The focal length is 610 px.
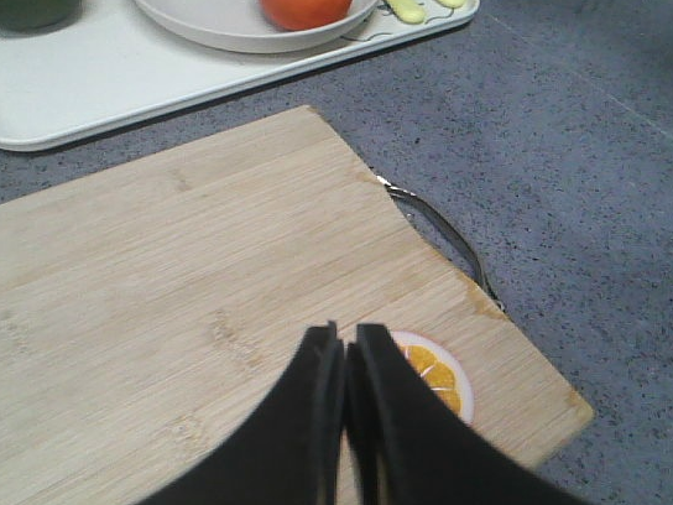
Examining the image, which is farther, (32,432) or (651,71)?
(651,71)

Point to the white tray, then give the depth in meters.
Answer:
(98, 78), 0.396 meters

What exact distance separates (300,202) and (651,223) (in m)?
0.206

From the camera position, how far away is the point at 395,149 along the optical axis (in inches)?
14.95

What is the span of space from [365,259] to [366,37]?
222 millimetres

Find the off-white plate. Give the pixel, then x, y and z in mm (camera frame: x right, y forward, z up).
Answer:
(197, 5), at (-107, 460, 189)

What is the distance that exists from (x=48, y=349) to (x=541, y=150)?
303 millimetres

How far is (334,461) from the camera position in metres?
0.097

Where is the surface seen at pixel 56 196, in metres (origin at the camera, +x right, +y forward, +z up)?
(-0.144, 0.315, 0.029)

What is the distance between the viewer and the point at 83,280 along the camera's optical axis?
0.286m

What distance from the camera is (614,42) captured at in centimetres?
47.7

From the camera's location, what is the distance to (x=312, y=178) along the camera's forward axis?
1.103ft

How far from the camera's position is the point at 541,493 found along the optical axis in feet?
0.220

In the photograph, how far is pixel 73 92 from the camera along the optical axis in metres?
0.386

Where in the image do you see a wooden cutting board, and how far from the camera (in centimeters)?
(172, 276), 29.1 centimeters

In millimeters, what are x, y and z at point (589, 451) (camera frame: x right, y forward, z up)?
(109, 266, -85)

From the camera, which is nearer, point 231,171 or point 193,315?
point 193,315

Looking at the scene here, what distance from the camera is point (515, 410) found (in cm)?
25.8

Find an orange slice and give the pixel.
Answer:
[437,376]

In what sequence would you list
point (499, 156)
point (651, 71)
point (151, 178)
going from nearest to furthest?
point (151, 178), point (499, 156), point (651, 71)

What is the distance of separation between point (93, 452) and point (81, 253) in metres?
0.099
